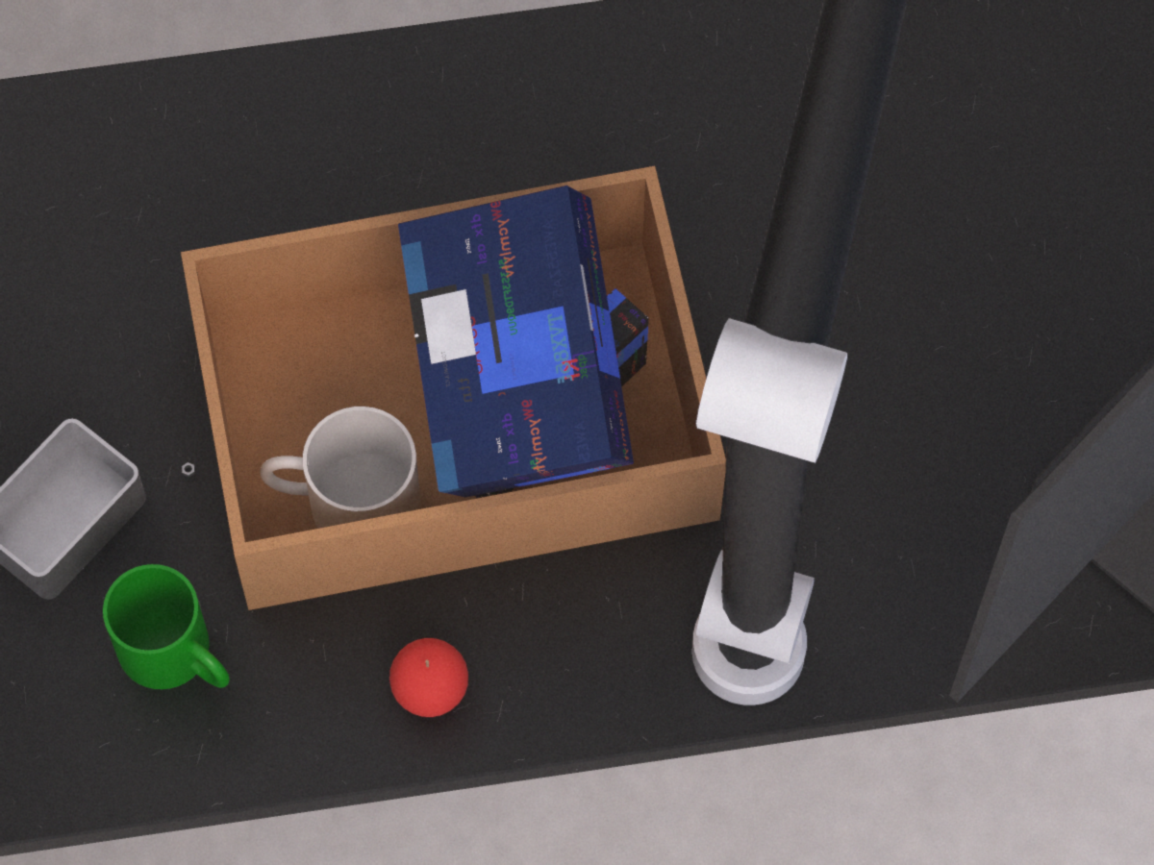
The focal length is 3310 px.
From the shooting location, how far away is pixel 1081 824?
3.257 metres

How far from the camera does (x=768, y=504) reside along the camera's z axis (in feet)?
6.902

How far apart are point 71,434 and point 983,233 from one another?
764mm

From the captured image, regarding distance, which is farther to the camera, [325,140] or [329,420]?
[325,140]

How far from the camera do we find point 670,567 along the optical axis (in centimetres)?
262.0

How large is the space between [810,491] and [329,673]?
0.410 meters

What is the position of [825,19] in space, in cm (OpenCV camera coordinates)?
(15.5, -25.8, 206.5)

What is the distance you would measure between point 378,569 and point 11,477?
29.8cm

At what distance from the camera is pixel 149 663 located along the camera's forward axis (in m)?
2.522

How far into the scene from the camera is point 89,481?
2643mm

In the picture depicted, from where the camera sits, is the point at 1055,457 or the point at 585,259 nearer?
the point at 585,259

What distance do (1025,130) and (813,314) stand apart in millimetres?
872

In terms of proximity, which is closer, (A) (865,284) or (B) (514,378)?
(B) (514,378)

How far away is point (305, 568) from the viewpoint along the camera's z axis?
2.547 metres

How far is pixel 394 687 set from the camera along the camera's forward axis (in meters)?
2.539

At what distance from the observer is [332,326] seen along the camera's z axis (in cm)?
269.7

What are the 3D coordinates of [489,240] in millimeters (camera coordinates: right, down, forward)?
(-67, -145, 2505)
